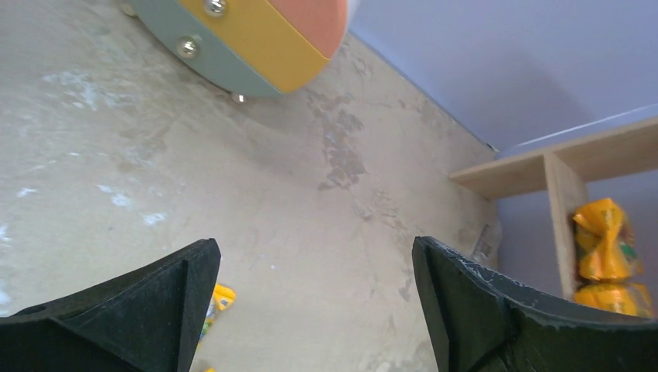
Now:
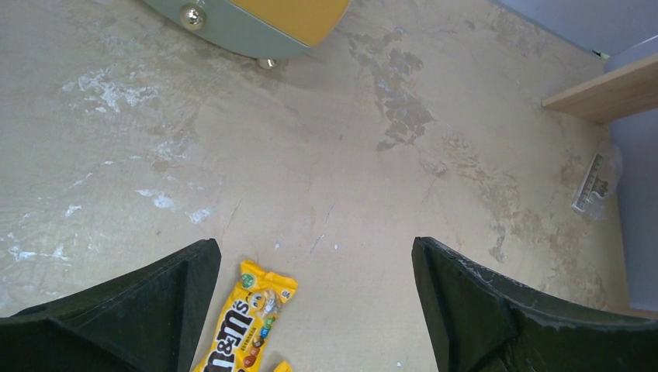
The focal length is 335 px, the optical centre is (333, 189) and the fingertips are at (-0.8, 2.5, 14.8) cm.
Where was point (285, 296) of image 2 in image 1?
[223, 304]
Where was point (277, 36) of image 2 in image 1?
[256, 78]
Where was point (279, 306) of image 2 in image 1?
[216, 312]
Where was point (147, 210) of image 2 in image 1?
[104, 205]
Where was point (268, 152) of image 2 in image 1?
[226, 173]
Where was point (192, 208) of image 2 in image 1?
[148, 210]
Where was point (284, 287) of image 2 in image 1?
[223, 296]
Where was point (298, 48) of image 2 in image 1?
[271, 92]
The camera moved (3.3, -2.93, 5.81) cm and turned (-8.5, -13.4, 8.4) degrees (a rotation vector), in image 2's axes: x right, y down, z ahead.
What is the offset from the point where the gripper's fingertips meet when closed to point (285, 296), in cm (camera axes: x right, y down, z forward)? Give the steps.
Match in image 1: (223, 304)
Lens distortion: small
Corrected for the turn = (223, 304) rotated by (8.5, 13.4, -8.4) degrees = (320, 255)
Disparity in y = 255 - 296 = -41 px
Pixels from centre = 255 - 189 = 66 px
Depth = (focal length * move down - pixels from centre * move ahead) / disparity = (335 * (-2.93) - 66 * 5.81) / (-41) = (-981.55 - 383.46) / (-41) = -1365.01 / (-41) = 33.3 cm
Right of the camera ~ -4.9 cm
Down from the camera ~ 10.7 cm
Offset = (right, down, depth) - fingertips = (-4.9, 10.7, 33.3) - (-0.8, 2.5, 14.8) = (-4.1, 8.2, 18.5) cm
Would closing now pinch that exact spot? no
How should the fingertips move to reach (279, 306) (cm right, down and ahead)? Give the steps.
Match in image 1: (216, 312)
Lens distortion: small
Corrected for the turn = (216, 312) rotated by (8.5, 13.4, -8.4) degrees = (315, 263)
Disparity in y = 263 - 306 = -43 px
Pixels from centre = 263 - 189 = 74 px
Depth = (focal length * move down - pixels from centre * move ahead) / disparity = (335 * (-2.93) - 74 * 5.81) / (-43) = (-981.55 - 429.94) / (-43) = -1411.49 / (-43) = 32.8 cm
Right of the camera = (x - centre x) * depth / focal length = (279 - 333) * 32.8 / 335 = -5.3 cm
Down from the camera = (y - centre y) * depth / focal length = (306 - 189) * 32.8 / 335 = 11.5 cm
Offset = (right, down, depth) - fingertips = (-5.3, 11.5, 32.8) - (-0.8, 2.5, 14.8) = (-4.5, 9.0, 18.0) cm
Would closing now pinch that exact spot? no
